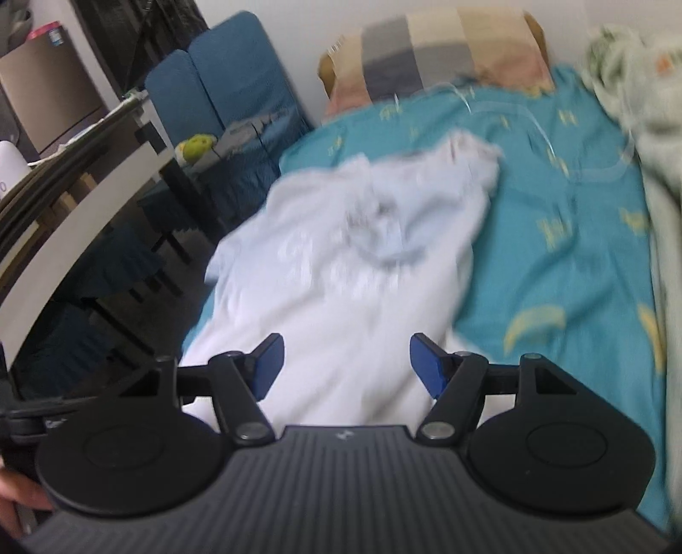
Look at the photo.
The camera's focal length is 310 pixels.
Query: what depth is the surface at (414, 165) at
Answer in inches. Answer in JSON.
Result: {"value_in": 18.7}
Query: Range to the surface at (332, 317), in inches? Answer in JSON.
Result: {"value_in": 13.4}
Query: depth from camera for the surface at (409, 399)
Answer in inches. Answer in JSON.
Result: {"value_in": 9.2}
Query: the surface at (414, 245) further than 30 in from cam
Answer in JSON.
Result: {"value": false}
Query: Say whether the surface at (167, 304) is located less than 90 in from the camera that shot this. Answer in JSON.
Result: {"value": true}
